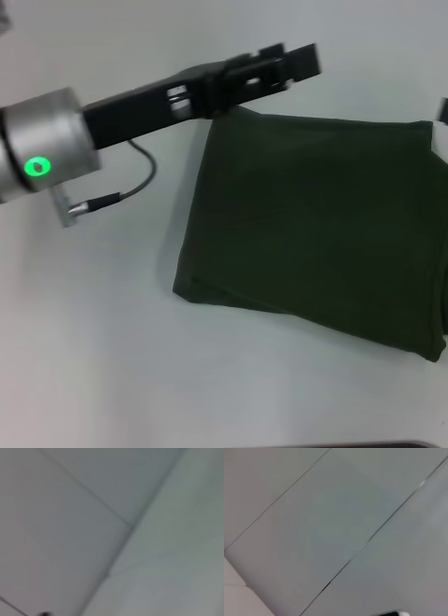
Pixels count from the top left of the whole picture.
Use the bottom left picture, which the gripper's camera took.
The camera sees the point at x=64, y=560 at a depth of 41 inches.
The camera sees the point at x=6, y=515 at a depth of 39 inches.
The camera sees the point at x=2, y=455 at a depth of 41 inches.
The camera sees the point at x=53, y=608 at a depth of 39 inches.
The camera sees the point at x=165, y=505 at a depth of 40 inches.
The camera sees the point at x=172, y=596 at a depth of 24 inches.
